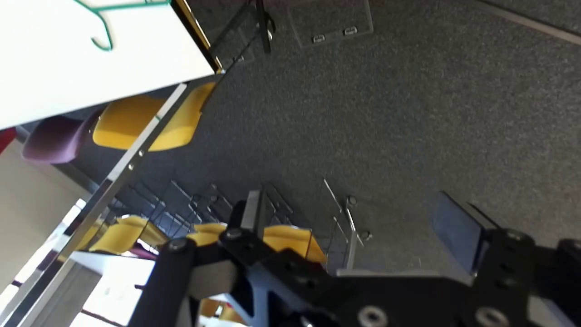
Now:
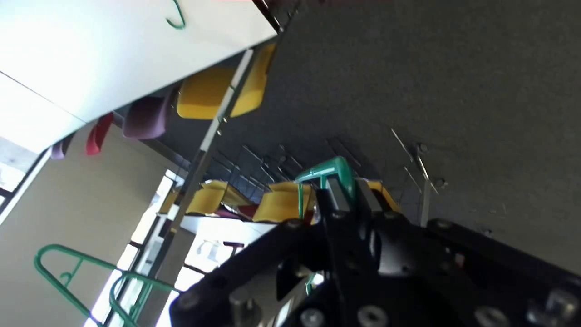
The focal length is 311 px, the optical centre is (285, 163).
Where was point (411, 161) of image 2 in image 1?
[340, 212]
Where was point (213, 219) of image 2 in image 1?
[125, 259]
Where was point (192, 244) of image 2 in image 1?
[95, 286]
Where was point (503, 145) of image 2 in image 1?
[421, 205]
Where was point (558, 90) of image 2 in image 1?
[465, 162]
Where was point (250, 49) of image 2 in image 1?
[184, 83]
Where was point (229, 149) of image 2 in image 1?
[155, 183]
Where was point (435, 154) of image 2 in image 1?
[362, 208]
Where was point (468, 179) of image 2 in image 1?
[390, 234]
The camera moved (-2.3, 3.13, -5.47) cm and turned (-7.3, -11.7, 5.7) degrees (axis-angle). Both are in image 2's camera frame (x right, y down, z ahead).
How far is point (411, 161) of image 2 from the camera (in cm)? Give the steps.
Match in image 1: (340, 212)
Lens distortion: small
Corrected for the turn = (340, 212) rotated by (7.3, 11.7, -5.7) degrees = (411, 164)
Shift in y = 164 - 161 = 3 px, too small to triangulate
Depth ≈ 240.4 cm
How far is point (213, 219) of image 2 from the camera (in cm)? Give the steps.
Match in image 1: (125, 259)
Lens distortion: small
Corrected for the turn = (125, 259) rotated by (7.3, 11.7, -5.7) degrees = (209, 222)
Shift in x = 209 - 213 = -4 px, too small to triangulate
Depth ≈ 301.3 cm
